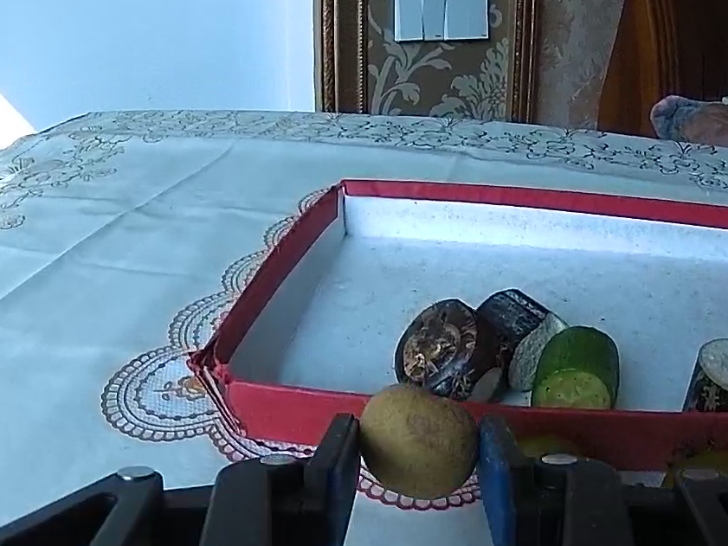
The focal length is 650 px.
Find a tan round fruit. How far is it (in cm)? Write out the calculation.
Location: (416, 438)
Endpoints: (398, 492), (435, 396)
Size in the image = sqrt((435 - 398)^2 + (492 - 396)^2) = 103 px
True size ≈ 2.4 cm
Depth = focal length * true size / size in the image = 650 * 2.4 / 103 = 15.1 cm
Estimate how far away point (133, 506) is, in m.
0.086
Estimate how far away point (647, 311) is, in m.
0.314
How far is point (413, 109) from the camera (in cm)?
101.8
